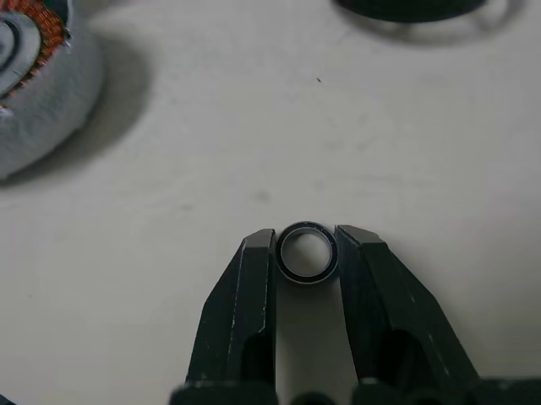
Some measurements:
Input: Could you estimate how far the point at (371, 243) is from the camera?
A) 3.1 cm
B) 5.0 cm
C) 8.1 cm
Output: C
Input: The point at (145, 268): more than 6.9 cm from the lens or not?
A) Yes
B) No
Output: A
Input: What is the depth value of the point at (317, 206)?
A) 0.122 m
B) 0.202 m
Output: A
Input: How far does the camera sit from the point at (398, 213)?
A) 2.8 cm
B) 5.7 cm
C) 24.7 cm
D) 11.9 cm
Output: D
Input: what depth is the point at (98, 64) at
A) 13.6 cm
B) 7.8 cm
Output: A
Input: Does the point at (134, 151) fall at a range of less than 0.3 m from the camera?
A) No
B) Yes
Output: B
